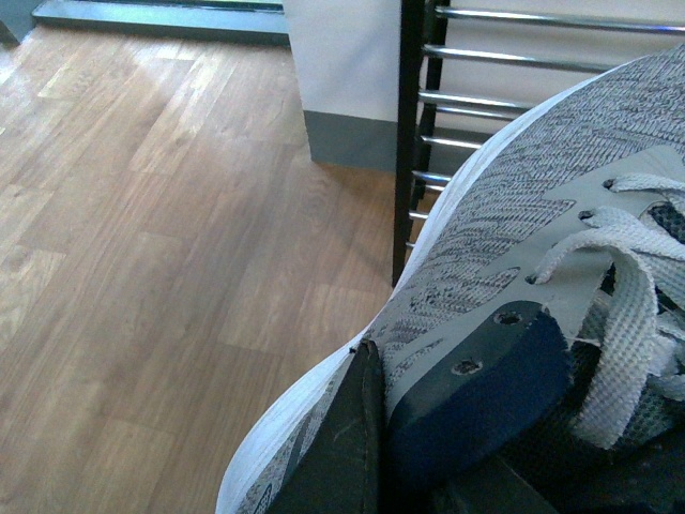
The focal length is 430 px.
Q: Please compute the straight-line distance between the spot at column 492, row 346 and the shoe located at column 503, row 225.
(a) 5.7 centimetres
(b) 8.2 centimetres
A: a
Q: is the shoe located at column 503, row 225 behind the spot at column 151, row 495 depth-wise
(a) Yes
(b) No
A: b
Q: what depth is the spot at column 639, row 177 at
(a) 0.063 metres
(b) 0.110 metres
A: b
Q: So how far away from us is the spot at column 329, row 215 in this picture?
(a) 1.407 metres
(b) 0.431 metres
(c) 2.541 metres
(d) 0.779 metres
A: d
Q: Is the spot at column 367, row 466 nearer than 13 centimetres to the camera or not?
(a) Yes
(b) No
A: a
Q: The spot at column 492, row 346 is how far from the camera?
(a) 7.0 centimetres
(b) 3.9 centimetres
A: a
